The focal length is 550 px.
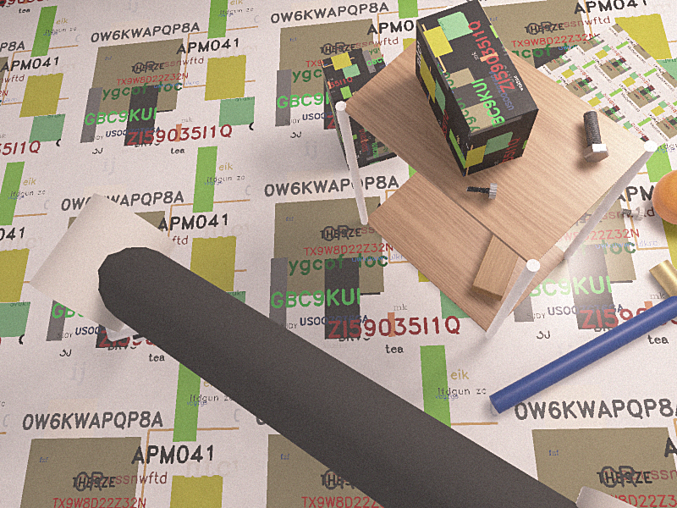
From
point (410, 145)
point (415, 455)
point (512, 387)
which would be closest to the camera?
point (415, 455)

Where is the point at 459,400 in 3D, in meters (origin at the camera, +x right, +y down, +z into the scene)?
(0.158, 0.193, 0.723)

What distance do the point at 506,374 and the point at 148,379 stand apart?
497mm

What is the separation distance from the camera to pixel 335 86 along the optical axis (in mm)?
699

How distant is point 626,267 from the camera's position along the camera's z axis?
0.755m

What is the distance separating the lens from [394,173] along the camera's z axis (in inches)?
33.42

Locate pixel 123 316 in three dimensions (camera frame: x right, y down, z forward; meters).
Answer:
(-0.169, 0.049, 0.435)

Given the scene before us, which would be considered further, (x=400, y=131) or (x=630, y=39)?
(x=630, y=39)

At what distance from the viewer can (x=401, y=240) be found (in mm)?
805

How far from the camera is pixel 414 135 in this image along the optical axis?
0.533 meters

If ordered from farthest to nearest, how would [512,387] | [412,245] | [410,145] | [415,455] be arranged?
[412,245] > [512,387] > [410,145] > [415,455]

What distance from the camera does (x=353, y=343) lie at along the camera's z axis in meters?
0.767

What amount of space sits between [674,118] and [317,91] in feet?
1.801

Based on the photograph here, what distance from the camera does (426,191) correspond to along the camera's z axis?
827 millimetres

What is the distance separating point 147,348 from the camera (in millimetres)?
803

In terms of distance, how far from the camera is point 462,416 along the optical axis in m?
0.716

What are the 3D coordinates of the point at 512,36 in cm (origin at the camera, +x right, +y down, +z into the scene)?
(28.6, -35.7, 90.8)

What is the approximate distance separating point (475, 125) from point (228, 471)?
1.799 ft

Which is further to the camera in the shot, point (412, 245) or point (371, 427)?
point (412, 245)

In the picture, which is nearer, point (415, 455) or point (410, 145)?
point (415, 455)

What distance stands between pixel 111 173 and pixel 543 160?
700 millimetres

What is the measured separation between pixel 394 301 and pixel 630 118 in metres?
0.453

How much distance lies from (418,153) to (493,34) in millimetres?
121
